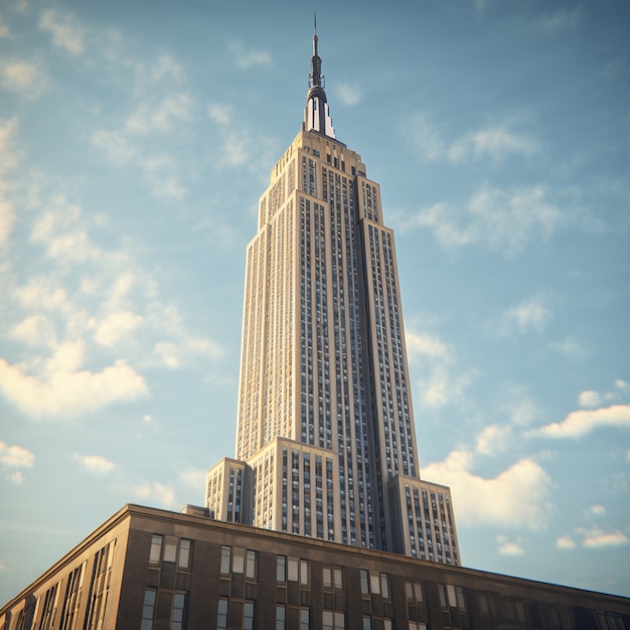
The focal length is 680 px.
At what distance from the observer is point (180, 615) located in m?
53.2

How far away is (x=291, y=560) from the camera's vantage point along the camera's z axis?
6053cm

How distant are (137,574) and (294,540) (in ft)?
48.3

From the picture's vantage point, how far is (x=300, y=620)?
58.1 metres

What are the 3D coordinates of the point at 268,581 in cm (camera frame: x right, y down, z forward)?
(-404, 2297, 5828)

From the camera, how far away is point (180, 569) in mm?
55094

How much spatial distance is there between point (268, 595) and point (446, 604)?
18980 millimetres

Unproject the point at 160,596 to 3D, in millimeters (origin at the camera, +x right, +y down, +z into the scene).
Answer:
(-12139, 22103, 53062)

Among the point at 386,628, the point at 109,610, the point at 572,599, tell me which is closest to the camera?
the point at 109,610

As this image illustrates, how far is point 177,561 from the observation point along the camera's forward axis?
55312 millimetres

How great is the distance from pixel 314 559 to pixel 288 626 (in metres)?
6.44

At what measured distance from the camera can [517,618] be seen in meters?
68.3

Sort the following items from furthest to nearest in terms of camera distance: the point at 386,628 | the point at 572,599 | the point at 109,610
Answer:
the point at 572,599
the point at 386,628
the point at 109,610

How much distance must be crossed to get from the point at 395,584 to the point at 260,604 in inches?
564

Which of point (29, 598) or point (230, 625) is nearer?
point (230, 625)

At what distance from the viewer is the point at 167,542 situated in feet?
182

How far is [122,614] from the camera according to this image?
50.9 metres

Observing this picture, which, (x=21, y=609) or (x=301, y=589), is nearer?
(x=301, y=589)

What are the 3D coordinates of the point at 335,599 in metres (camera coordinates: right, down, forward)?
(1.86, 25.60, 60.81)

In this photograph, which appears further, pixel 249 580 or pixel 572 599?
pixel 572 599

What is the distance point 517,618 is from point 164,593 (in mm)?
36749

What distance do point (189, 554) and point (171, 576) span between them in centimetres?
250

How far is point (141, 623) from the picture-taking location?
2023 inches
